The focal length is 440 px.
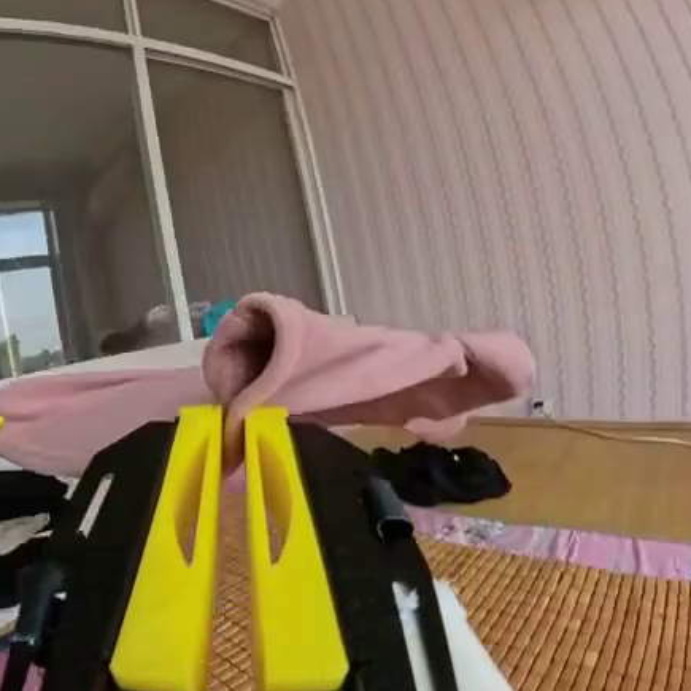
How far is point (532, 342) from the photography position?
1.938 meters

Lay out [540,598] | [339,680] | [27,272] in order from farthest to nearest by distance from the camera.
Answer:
[27,272], [540,598], [339,680]

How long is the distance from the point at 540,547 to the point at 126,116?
218.1 centimetres

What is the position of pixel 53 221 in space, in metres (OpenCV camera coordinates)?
(-1.114, -0.530, 1.468)

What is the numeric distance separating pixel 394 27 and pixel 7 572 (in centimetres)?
270.4

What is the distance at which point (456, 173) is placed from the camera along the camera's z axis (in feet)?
6.637

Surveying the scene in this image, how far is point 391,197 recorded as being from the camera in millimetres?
2240

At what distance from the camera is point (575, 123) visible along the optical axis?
166.5 cm

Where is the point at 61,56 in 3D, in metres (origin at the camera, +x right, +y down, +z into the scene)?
(-1.115, -1.312, 1.446)

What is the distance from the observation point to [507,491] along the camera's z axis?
1.291 metres

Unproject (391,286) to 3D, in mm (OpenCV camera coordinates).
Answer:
(241, -303, 2326)

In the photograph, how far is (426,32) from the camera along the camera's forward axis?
1.934m

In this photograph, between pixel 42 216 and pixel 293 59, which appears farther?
pixel 293 59

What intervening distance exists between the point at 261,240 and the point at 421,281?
0.853 metres

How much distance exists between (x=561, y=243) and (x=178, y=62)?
1.964 meters

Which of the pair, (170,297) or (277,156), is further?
(277,156)

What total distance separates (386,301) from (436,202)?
0.561 meters

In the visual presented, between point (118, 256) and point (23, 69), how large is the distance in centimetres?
93.0

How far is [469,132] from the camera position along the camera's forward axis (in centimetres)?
194.2

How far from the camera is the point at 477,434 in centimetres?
182.1

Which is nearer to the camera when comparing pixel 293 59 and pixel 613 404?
pixel 613 404

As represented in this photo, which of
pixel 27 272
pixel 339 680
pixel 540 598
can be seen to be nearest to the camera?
pixel 339 680

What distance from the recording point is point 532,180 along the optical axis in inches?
71.97
